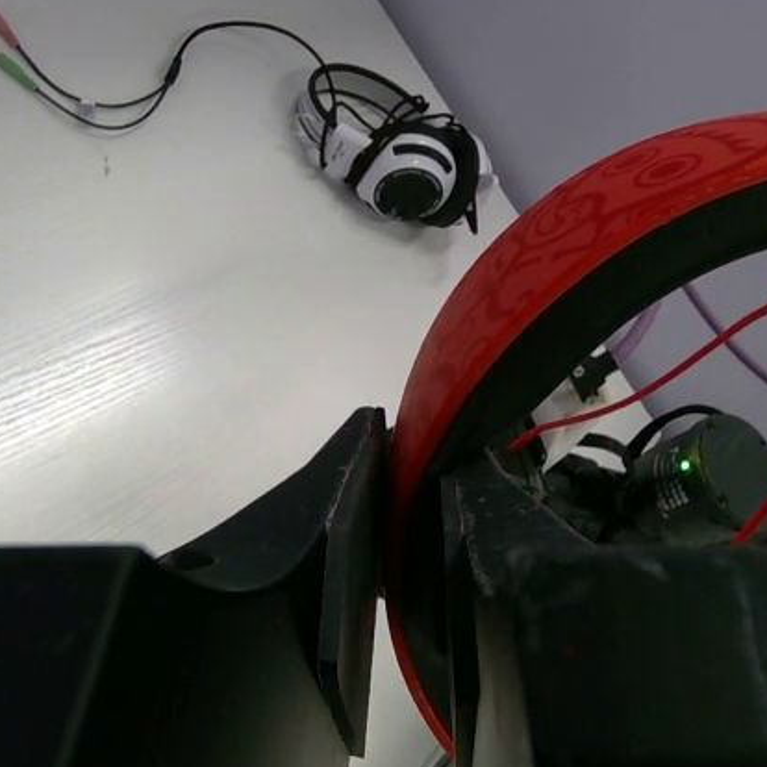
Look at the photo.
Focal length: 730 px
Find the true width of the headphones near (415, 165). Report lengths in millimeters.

196 millimeters

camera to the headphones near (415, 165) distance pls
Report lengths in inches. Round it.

26 inches

